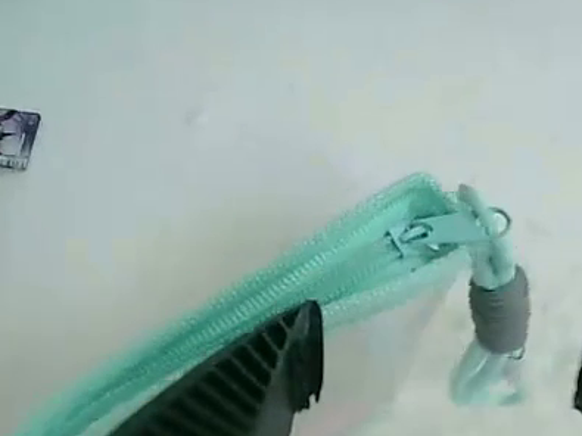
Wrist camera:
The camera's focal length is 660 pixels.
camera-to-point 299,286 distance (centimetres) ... 16.5
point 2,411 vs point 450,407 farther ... point 2,411
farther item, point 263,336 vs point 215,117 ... point 215,117
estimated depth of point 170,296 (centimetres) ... 41.9
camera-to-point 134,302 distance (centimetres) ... 42.4
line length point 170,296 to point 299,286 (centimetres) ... 26.6
